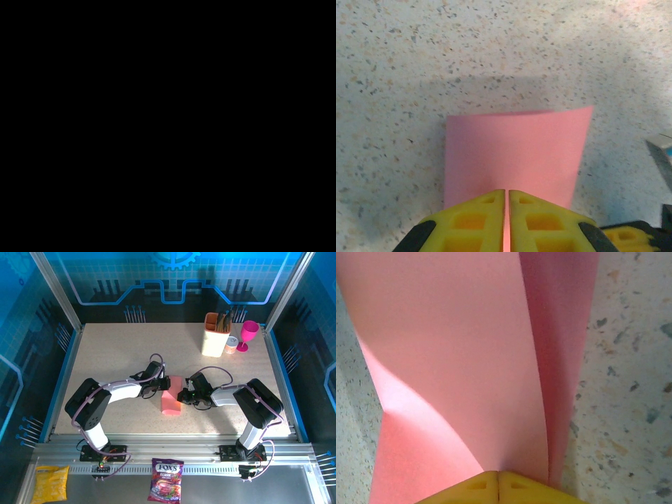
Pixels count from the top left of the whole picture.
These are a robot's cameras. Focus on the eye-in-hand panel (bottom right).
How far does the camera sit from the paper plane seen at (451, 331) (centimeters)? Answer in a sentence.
The paper plane seen at (451, 331) lies at roughly 9.8 centimeters from the camera.
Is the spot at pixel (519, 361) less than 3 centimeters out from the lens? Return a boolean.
False
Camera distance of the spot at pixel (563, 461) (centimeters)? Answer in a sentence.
Seen from the camera, the spot at pixel (563, 461) lies at a depth of 7.7 centimeters.
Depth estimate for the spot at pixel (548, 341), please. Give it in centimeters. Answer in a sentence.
The distance between the lens and the spot at pixel (548, 341) is 7.4 centimeters.
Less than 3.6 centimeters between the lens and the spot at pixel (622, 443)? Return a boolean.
False
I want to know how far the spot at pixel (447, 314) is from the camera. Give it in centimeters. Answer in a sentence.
Judging by eye, the spot at pixel (447, 314) is 9.9 centimeters from the camera.
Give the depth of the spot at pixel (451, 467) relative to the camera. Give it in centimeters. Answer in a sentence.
Seen from the camera, the spot at pixel (451, 467) lies at a depth of 11.1 centimeters.
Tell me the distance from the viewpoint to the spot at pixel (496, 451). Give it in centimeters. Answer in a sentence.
The spot at pixel (496, 451) lies at roughly 9.3 centimeters from the camera.
